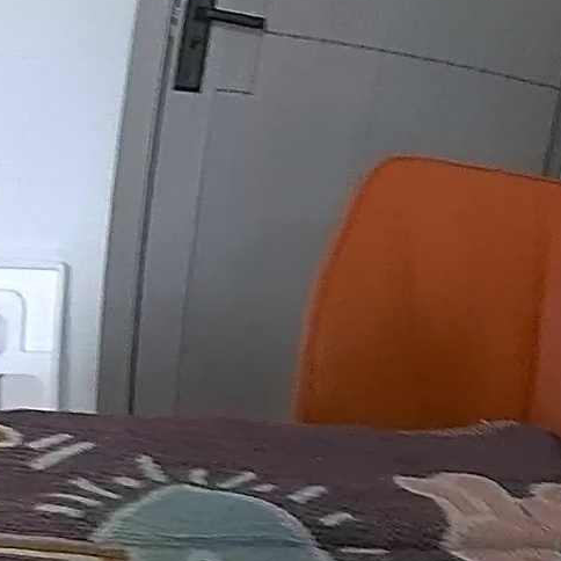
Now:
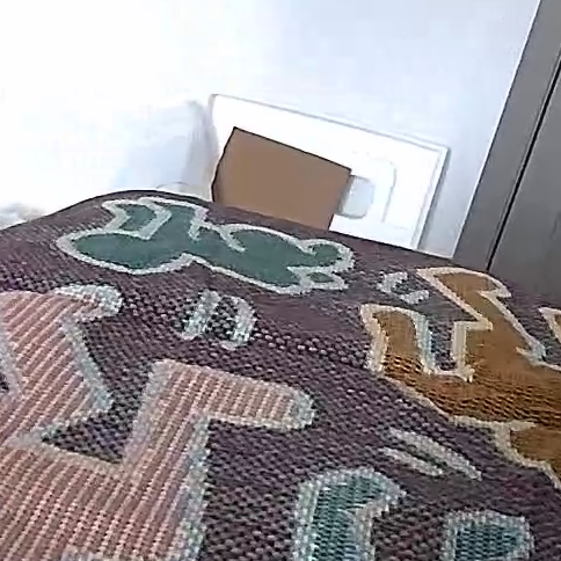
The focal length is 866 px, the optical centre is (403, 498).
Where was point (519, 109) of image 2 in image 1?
[126, 208]
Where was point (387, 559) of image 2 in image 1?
out of view
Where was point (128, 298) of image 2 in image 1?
out of view
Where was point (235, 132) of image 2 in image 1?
out of view
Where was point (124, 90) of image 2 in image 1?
out of view
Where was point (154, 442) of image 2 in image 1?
out of view
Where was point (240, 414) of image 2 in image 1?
out of view
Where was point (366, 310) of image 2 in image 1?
out of view
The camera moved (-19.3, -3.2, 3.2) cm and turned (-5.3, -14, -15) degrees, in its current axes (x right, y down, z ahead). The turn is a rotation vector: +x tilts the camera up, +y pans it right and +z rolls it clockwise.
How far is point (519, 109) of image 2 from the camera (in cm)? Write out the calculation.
In image 1: (126, 208)
Lens distortion: too large to triangulate
Depth by eye: about 147.1 cm
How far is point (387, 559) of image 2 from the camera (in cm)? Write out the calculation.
In image 1: out of view, so can't triangulate
Depth by eye: about 23.6 cm
